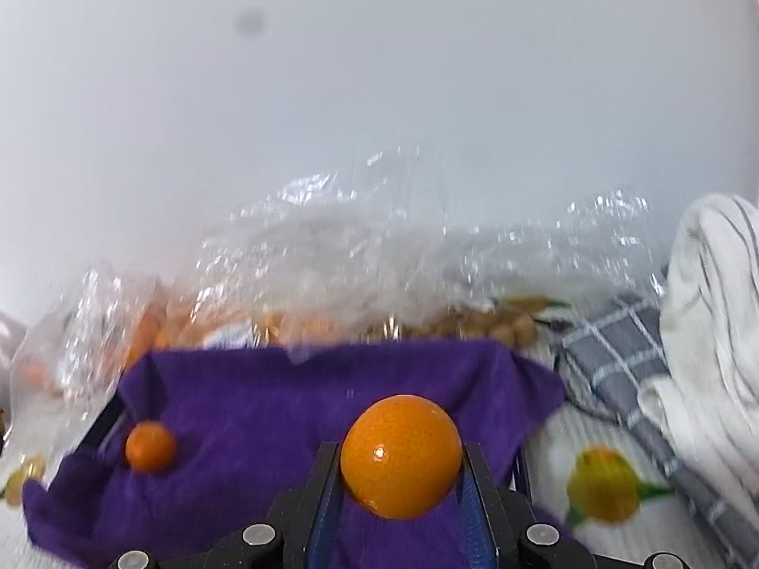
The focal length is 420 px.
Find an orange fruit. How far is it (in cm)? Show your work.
Pixel: (401, 451)
Opposite edges: (367, 508), (436, 404)
Size in pixels = sqrt((436 - 367)^2 + (508 - 404)^2) = 125 px
True size ≈ 3.2 cm
Distance from the camera = focal length * true size / size in pixels = 420 * 3.2 / 125 = 10.8 cm
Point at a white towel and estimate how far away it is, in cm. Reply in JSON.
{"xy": [732, 411], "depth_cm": 19.2}
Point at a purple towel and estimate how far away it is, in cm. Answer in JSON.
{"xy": [249, 418], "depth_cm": 31.7}
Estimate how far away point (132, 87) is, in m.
0.310
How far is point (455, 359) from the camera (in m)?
0.311
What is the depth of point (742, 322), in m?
0.198
